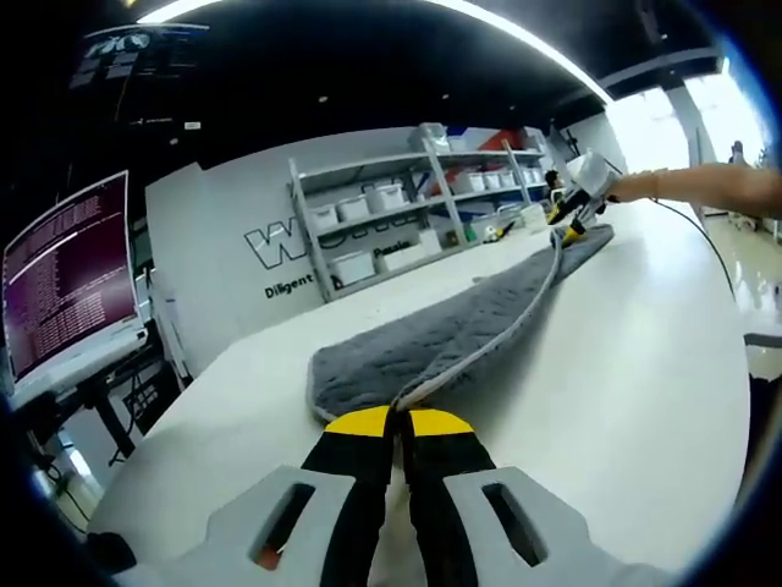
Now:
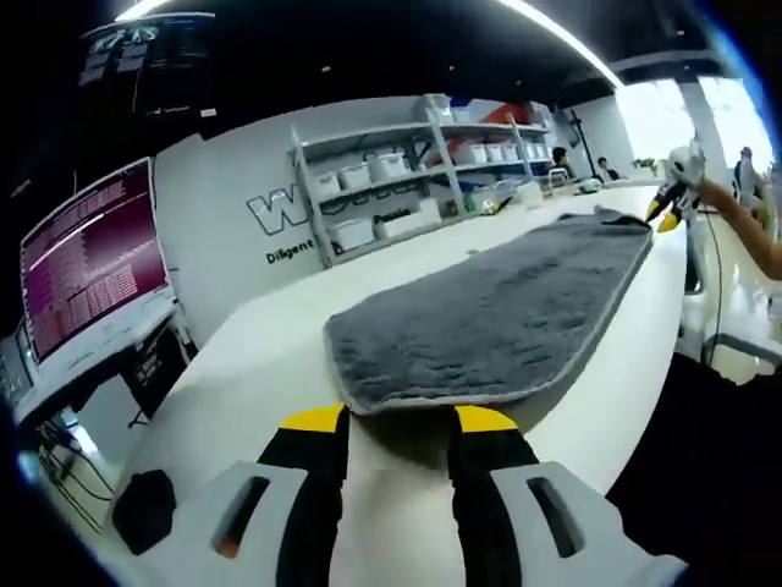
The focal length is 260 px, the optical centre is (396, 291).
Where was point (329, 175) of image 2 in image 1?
[327, 208]
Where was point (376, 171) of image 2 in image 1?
[375, 203]
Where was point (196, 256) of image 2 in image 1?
[193, 288]
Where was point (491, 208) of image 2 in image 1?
[494, 234]
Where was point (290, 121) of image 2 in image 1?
[288, 154]
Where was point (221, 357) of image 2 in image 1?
[204, 400]
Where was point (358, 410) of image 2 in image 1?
hidden
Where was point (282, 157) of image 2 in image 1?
[280, 189]
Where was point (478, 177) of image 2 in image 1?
[477, 206]
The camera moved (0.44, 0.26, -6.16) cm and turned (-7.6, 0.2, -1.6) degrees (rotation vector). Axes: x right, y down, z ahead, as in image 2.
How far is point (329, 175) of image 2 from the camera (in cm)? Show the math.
In image 1: (327, 208)
Lens distortion: too large to triangulate
Estimated depth ≈ 222.6 cm
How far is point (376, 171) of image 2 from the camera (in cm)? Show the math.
In image 1: (375, 203)
Lens distortion: too large to triangulate
Estimated depth ≈ 237.8 cm
